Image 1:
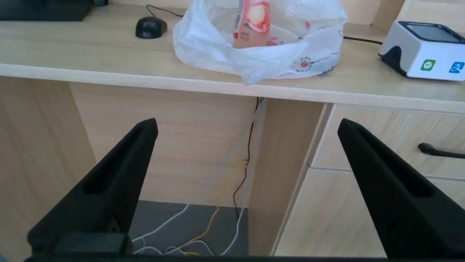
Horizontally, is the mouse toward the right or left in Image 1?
left
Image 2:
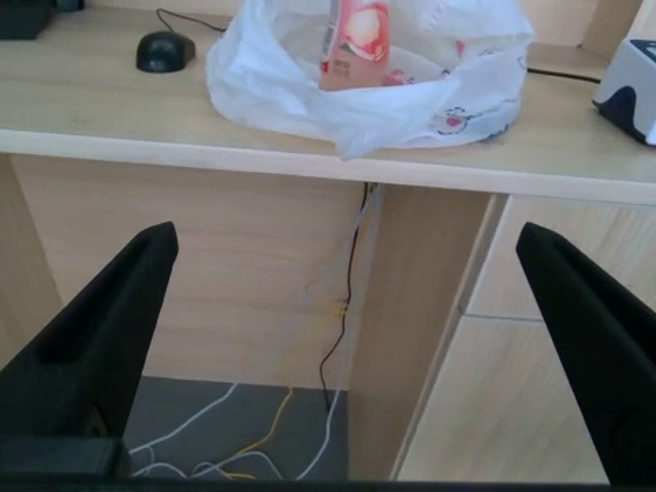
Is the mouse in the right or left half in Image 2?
left
